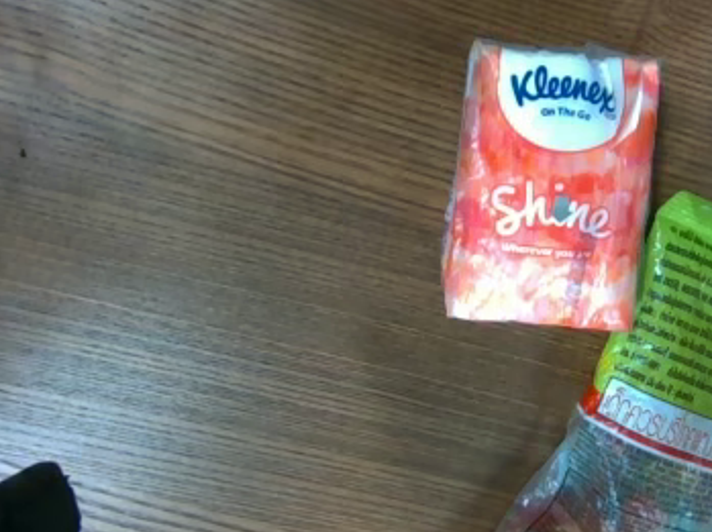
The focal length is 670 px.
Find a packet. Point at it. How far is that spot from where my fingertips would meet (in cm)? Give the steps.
Where the fingertips would meet: pixel (402, 498), depth: about 9.5 cm
Packet: pixel (560, 107), depth: about 17.0 cm
Ahead = object depth - fingertip depth = 17.0 - 9.5 = 7.5 cm
Right of the fingertips: about 4.0 cm
Down from the fingertips: about -7.4 cm
Distance = sqrt(ahead^2 + right^2 + down^2) = sqrt(7.5^2 + 4.0^2 + (-7.4)^2) = 11.3 cm
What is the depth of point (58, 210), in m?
0.205
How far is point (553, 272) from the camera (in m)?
0.180
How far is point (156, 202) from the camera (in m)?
0.205
